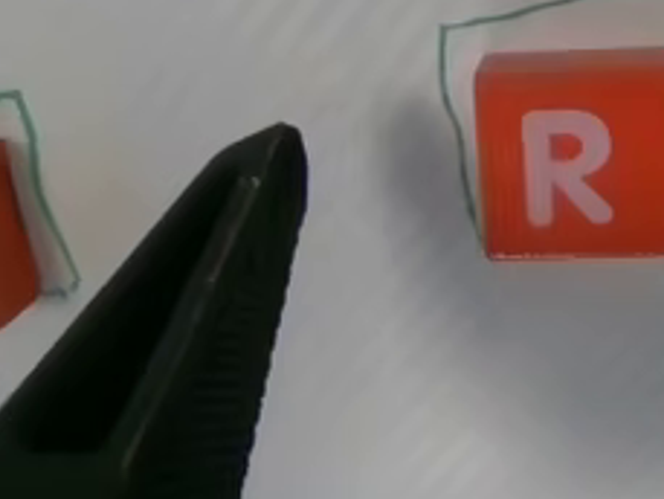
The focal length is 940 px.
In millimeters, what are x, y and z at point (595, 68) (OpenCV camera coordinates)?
(37, -26, 128)

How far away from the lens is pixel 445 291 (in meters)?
0.162

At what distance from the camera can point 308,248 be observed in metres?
0.165

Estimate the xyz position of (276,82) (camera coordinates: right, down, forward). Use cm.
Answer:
(-0.8, -2.7, 15.5)

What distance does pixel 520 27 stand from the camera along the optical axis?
141 millimetres

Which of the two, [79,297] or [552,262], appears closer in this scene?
[552,262]

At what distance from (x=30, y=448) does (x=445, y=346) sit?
0.298 feet

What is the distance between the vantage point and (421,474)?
0.178 m

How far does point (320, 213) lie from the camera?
0.162 metres

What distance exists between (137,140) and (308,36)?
35 millimetres

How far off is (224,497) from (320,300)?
66mm

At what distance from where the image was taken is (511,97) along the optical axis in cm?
13.1

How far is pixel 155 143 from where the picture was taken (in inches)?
6.46

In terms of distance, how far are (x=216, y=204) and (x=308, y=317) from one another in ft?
0.195

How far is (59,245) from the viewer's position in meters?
0.176

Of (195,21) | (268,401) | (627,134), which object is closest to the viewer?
(627,134)

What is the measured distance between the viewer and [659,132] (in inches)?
5.01

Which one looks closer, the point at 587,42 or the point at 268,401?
the point at 587,42

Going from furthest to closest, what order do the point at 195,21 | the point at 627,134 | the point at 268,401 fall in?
the point at 268,401, the point at 195,21, the point at 627,134

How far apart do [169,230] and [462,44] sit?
2.34 inches

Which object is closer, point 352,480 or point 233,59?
point 233,59

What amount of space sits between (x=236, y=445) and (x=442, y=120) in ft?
0.213

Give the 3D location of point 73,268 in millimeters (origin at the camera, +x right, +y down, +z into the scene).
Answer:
(-43, 3, 177)
